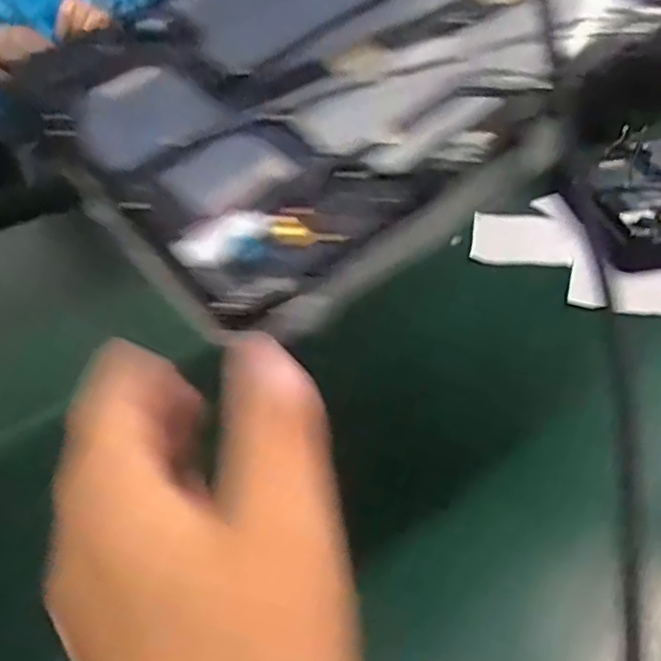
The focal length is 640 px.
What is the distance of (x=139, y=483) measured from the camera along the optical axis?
137 millimetres

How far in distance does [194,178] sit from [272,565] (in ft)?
0.43

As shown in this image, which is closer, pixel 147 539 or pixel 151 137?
pixel 147 539

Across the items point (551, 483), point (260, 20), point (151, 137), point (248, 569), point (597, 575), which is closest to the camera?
point (248, 569)

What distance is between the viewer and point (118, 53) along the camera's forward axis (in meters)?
0.25

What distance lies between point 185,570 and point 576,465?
265 millimetres

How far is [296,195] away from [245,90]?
2.14 inches

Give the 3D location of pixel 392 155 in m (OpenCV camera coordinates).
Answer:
(0.020, -0.055, 0.207)

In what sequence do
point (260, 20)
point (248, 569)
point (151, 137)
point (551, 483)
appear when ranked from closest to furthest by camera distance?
1. point (248, 569)
2. point (151, 137)
3. point (260, 20)
4. point (551, 483)

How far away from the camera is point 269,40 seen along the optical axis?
0.807ft

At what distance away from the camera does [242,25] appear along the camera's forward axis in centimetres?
25.4

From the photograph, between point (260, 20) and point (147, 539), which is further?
point (260, 20)

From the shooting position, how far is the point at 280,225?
0.20m

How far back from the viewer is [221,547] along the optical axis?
0.405 ft

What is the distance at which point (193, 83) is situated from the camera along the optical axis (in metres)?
0.24

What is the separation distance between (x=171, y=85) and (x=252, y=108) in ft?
0.11

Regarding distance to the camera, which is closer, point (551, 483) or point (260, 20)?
point (260, 20)

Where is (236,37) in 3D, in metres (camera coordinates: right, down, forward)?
(-0.032, -0.106, 0.251)

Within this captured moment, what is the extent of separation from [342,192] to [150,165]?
63 mm

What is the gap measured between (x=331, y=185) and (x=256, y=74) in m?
0.06

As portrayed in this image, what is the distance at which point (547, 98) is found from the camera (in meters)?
0.21

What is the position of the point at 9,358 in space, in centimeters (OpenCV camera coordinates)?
(-22.0, 2.2, 48.2)

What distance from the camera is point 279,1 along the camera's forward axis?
0.844ft
